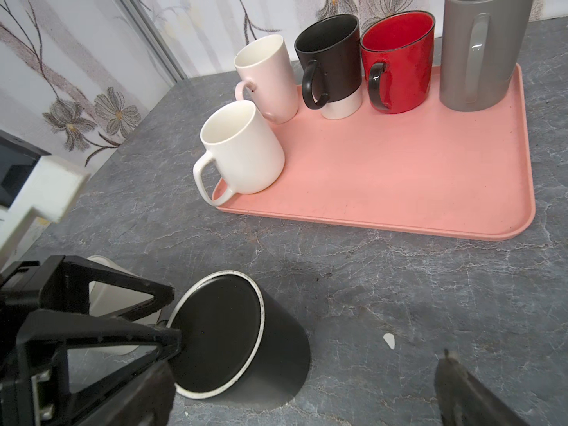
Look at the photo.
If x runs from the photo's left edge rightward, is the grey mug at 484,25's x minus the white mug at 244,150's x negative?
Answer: no
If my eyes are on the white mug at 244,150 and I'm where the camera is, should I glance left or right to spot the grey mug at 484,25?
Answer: right
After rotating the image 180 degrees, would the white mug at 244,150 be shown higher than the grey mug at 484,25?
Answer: yes
